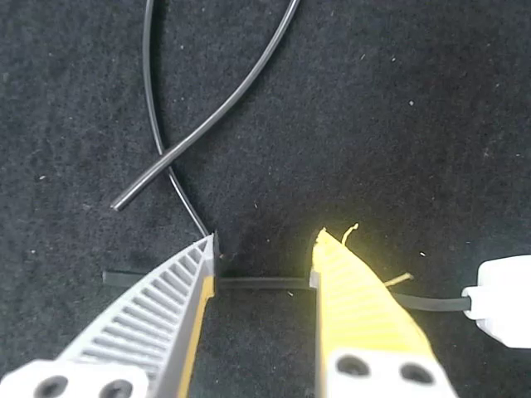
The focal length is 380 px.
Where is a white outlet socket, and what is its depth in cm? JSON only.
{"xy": [505, 312], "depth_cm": 13.6}
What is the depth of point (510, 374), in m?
0.152
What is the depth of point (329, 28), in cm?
14.0
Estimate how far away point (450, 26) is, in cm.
14.2
